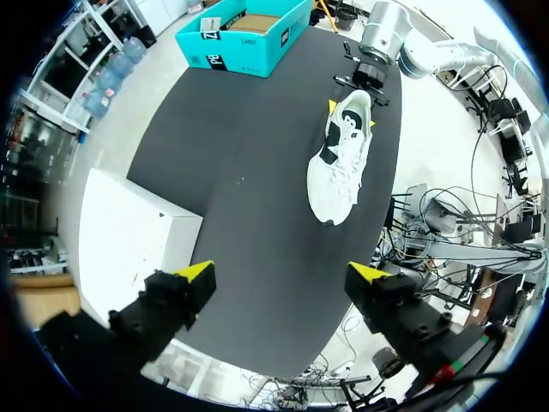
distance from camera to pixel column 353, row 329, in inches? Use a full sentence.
Pixel column 353, row 329 appears at a camera distance of 42.8 in.
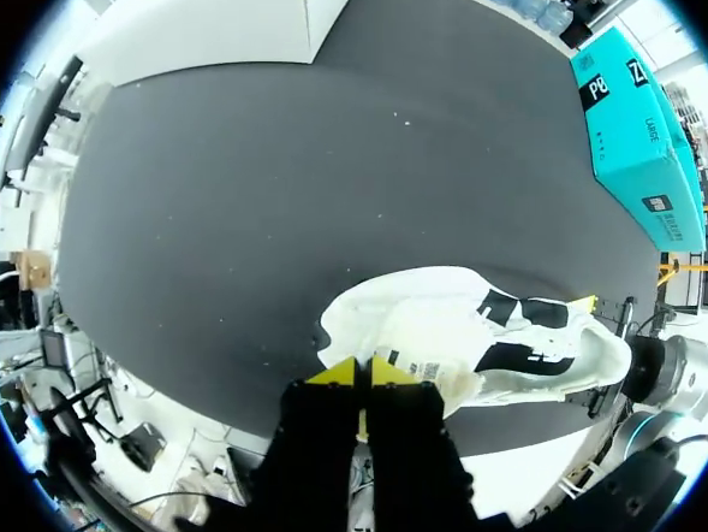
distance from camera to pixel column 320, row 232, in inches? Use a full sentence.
Pixel column 320, row 232 appears at a camera distance of 8.4 in.
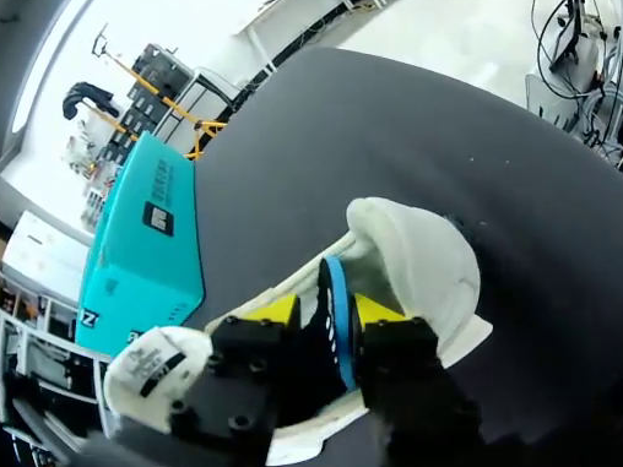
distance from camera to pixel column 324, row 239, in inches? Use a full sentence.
Pixel column 324, row 239 appears at a camera distance of 9.5 in.
